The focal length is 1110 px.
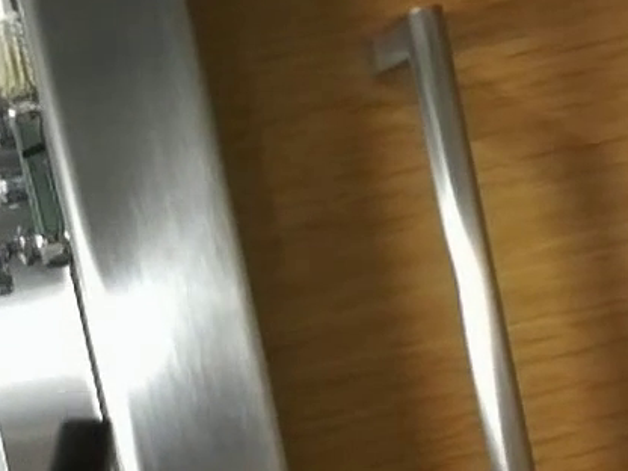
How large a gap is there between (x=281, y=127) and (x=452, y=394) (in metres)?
0.080

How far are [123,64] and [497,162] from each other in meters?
0.102

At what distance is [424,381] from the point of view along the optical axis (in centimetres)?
28.3

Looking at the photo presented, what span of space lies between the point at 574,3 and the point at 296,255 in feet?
0.322

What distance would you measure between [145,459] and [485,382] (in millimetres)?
78

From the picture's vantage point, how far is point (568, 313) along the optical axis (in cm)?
29.4

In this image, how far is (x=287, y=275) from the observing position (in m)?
0.276

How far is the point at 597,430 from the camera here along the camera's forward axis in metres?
0.294

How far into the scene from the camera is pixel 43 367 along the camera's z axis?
943 millimetres

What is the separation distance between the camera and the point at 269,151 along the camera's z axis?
10.92 inches

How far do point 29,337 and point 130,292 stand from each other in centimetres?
73.3

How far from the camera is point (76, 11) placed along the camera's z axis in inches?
9.62

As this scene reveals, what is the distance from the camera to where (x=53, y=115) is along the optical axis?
0.794 feet

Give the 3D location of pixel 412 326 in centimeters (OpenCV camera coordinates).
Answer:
(2.5, 2.3, 28.3)

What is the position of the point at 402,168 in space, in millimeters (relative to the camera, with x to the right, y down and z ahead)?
(22, -17, 285)

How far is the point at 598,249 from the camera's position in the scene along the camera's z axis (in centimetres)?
29.7

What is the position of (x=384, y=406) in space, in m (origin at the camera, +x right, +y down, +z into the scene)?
(0.017, 0.043, 0.280)
